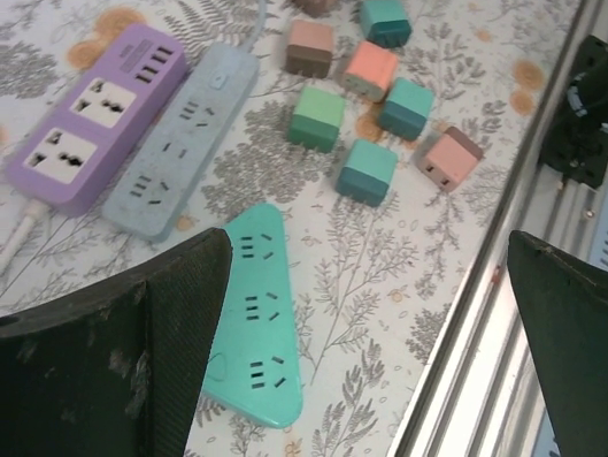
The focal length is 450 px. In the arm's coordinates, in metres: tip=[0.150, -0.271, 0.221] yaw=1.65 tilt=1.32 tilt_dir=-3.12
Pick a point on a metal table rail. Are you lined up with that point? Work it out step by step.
Metal table rail: at (487, 275)
Where the gripper would land, going straight down: (302, 324)
Gap right in the picture ~ 0.158 m
Gap up in the picture ~ 0.048 m
Picture right, in the arm's axes = (cos(yaw), sin(yaw)) = (cos(1.65), sin(1.65)) = (-0.079, 0.997)
Picture up, in the arm's axes = (-sin(yaw), cos(yaw)) = (-0.997, -0.079)
Move = gap right * picture right + gap up * picture up = 0.158 * (-0.079, 0.997) + 0.048 * (-0.997, -0.079) = (-0.060, 0.154) m
New position = tip + move = (0.150, -0.271) + (-0.060, 0.154) = (0.090, -0.117) m
Distance to move = sqrt((-0.060)**2 + 0.154**2) = 0.165 m
Lined up (within 0.02 m)? 0.165 >= 0.02, so no
